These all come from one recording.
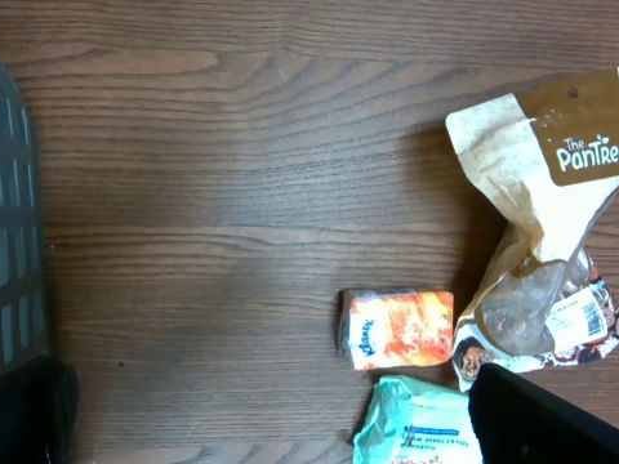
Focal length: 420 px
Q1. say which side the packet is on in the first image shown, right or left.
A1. Right.

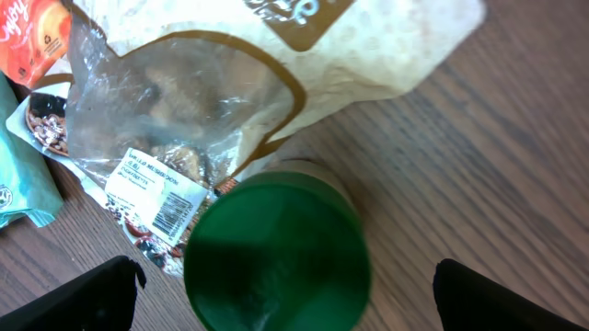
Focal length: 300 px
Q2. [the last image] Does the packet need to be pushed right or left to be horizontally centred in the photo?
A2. Right.

